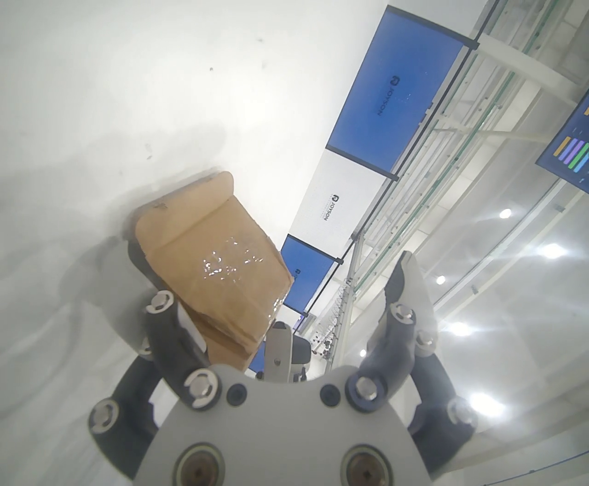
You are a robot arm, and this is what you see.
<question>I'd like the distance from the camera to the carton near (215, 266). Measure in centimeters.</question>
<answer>12.3</answer>
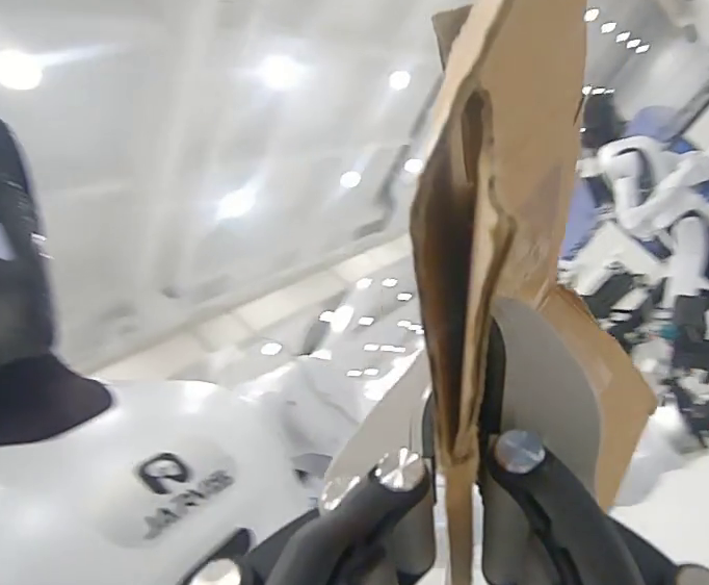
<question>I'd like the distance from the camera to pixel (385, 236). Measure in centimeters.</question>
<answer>739.1</answer>
